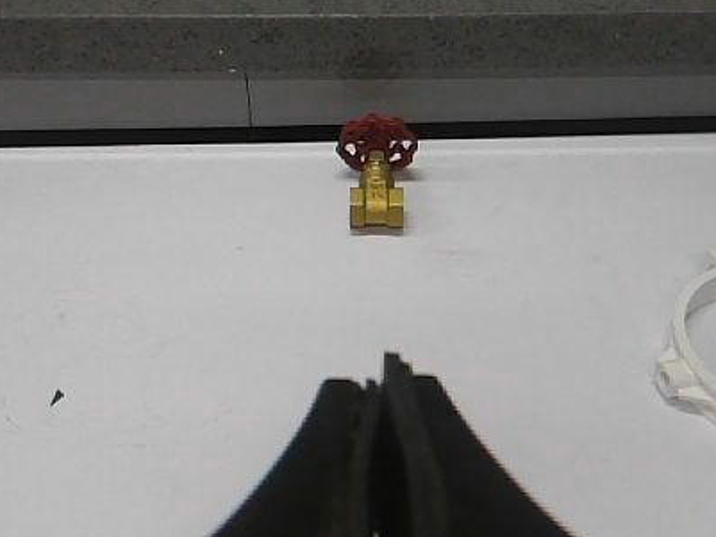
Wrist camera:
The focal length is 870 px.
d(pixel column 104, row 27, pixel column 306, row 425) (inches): 19.9
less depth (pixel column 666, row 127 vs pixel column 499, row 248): pixel column 499, row 248
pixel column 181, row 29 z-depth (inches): 22.0
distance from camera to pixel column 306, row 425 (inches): 4.3
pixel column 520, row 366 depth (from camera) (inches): 18.0
